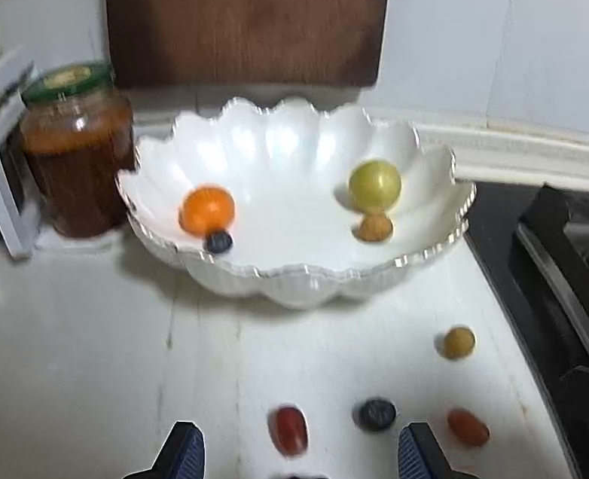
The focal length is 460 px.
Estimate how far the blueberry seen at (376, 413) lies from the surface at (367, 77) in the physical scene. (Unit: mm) 332 mm
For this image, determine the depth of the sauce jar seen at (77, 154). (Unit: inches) 13 in
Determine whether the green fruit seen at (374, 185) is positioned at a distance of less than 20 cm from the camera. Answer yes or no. No
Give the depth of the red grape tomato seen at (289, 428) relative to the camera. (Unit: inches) 9 in
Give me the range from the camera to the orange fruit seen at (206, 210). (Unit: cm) 37 cm
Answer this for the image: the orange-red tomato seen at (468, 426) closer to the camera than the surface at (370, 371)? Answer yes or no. Yes
